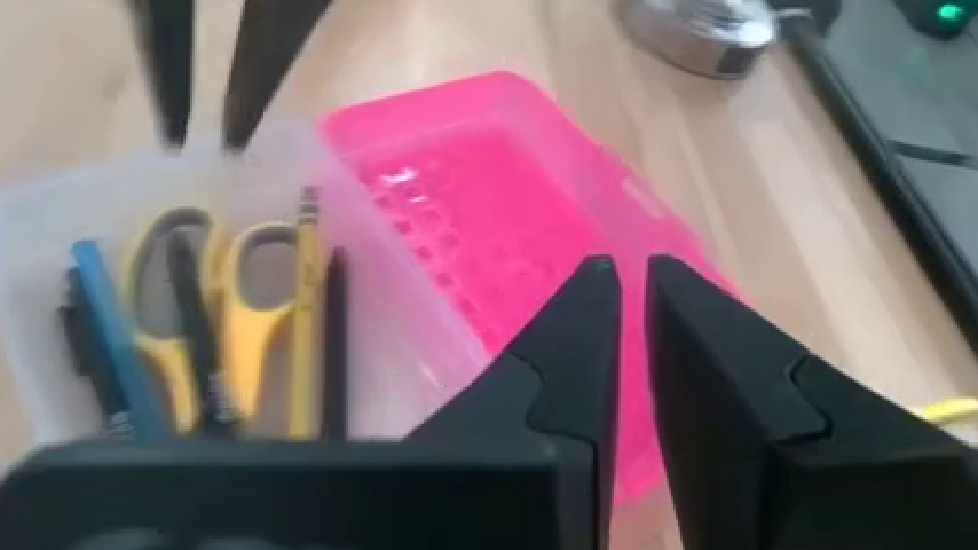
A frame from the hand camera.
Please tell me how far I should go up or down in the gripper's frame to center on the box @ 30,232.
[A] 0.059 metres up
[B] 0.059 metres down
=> [B] 0.059 metres down
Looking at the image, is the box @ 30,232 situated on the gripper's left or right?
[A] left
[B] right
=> [A] left
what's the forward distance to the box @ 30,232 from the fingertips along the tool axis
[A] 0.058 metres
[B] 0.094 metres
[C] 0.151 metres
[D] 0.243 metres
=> [C] 0.151 metres
